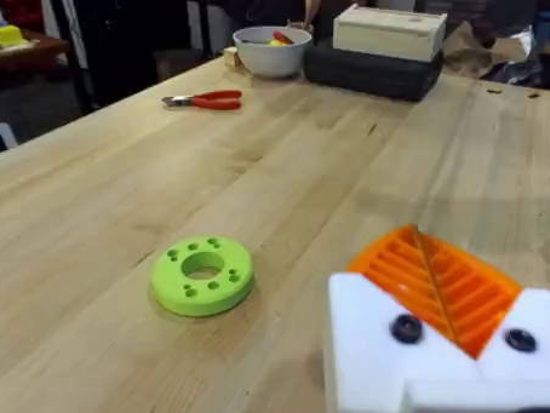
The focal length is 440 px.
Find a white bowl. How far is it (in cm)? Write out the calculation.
Position in the image: (270, 51)
Edges: (238, 52), (304, 52)
Apparent span = 304 - 238 = 66 px
Physical span ≈ 12.4 cm
Distance from the camera = focal length · physical span / apparent span = 440 · 12.4 / 66 = 82.7 cm
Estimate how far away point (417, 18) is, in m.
0.815
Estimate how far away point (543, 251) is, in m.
0.460
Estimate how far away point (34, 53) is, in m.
1.345
